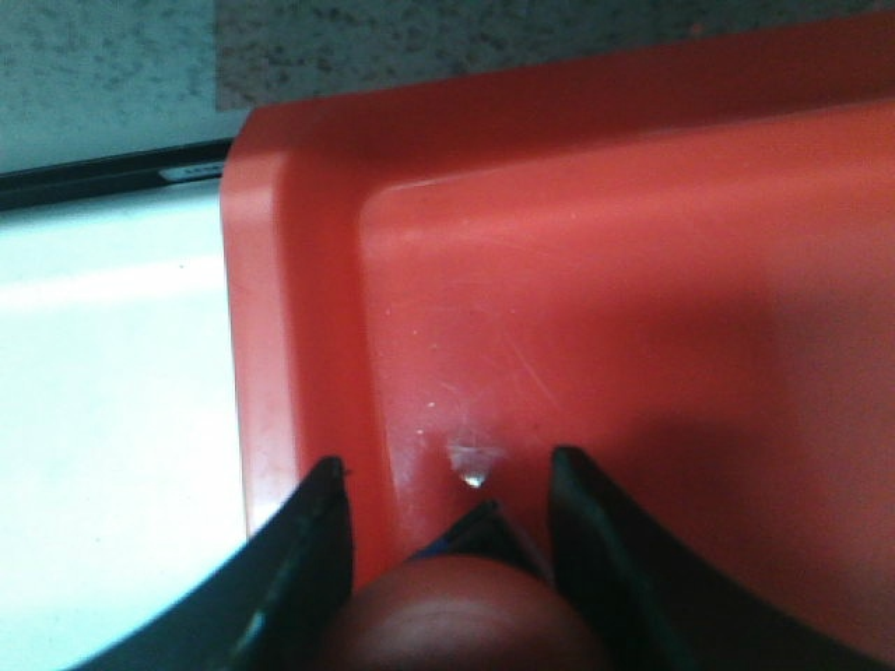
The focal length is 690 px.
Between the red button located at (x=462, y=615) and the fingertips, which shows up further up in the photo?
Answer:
The fingertips.
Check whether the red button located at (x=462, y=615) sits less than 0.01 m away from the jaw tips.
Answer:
No.
